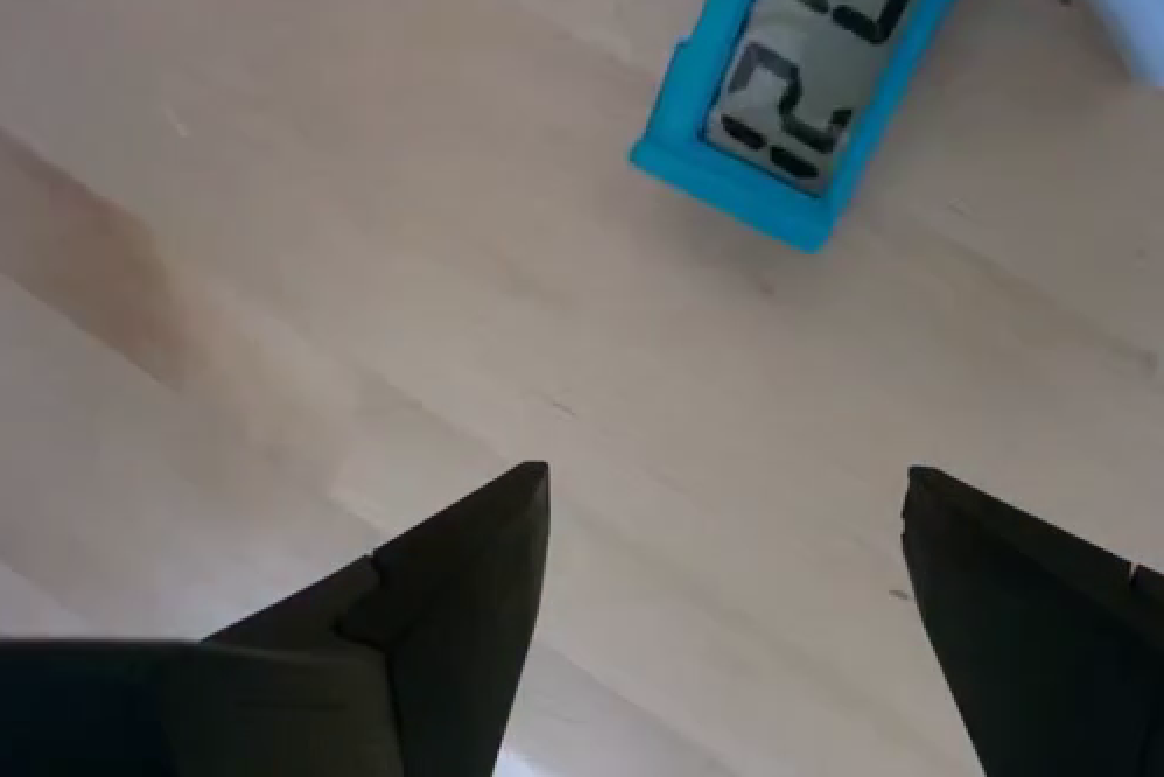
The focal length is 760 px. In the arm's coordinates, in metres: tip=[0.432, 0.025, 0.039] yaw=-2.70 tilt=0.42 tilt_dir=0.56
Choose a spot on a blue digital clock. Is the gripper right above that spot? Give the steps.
Blue digital clock: pixel (824, 8)
Spot straight below the gripper: (797, 384)
Offset right in the image: about 0.002 m
Offset up in the image: about 0.065 m
Image right, in the arm's axes = (cos(yaw), sin(yaw)) = (cos(-2.70), sin(-2.70)) = (-0.904, -0.427)
Image up, in the arm's axes = (-sin(yaw), cos(yaw)) = (0.427, -0.904)
Move = offset right * image right + offset up * image up = 0.002 * (-0.904, -0.427) + 0.065 * (0.427, -0.904) = (0.026, -0.060) m
New position = tip + move = (0.432, 0.025) + (0.026, -0.060) = (0.458, -0.035) m
Distance to move = sqrt(0.026^2 + (-0.060)^2) = 0.065 m
Lined up (within 0.02 m)? 0.065 >= 0.02, so no
